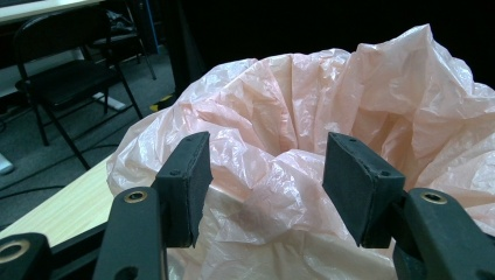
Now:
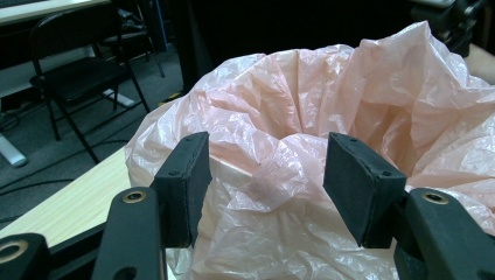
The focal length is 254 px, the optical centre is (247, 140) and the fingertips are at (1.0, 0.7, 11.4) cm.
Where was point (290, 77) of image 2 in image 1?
[283, 83]
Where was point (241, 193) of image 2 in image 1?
[231, 221]
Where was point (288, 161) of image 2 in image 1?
[284, 187]
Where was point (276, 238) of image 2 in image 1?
[271, 273]
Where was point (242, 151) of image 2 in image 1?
[232, 174]
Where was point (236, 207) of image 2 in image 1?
[225, 238]
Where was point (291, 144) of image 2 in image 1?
[286, 164]
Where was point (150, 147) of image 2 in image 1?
[131, 166]
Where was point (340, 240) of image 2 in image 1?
[344, 277]
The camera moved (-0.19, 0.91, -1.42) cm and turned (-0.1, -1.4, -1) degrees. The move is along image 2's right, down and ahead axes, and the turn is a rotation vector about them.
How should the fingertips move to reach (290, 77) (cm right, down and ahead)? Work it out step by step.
Match in image 1: (283, 83)
Lens distortion: small
Corrected for the turn = (283, 83) rotated by (0.1, 1.4, 1) degrees = (290, 83)
Shift in y = 83 - 77 = 6 px, too small to triangulate
Depth ≈ 24.5 cm
Right of the camera = (x - centre x) * depth / focal length = (290 - 247) * 24.5 / 254 = 4.1 cm
Down from the camera = (y - centre y) * depth / focal length = (77 - 140) * 24.5 / 254 = -6.1 cm
Offset = (right, down, depth) - fingertips = (4.1, -6.1, 24.5) - (1.0, 0.7, 11.4) = (3.1, -6.8, 13.1) cm
Is that point where the fingertips would close? no
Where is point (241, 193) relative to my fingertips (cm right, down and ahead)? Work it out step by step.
Match in image 1: (231, 221)
Lens distortion: small
Corrected for the turn = (231, 221) rotated by (0.1, 1.4, 1) degrees = (236, 220)
Shift in y = 220 - 193 = 27 px
Pixels from centre = 220 - 140 = 80 px
Depth = (focal length * move down - pixels from centre * move ahead) / shift = (254 * 0.91 - 80 * (-1.42)) / 27 = (231.14 - (-113.6)) / 27 = 344.74 / 27 = 12.8 cm
Right of the camera = (x - centre x) * depth / focal length = (241 - 247) * 12.8 / 254 = -0.3 cm
Down from the camera = (y - centre y) * depth / focal length = (193 - 140) * 12.8 / 254 = 2.7 cm
Offset = (right, down, depth) - fingertips = (-0.3, 2.7, 12.8) - (1.0, 0.7, 11.4) = (-1.3, 2.0, 1.4) cm
Is that point where the fingertips would close? no
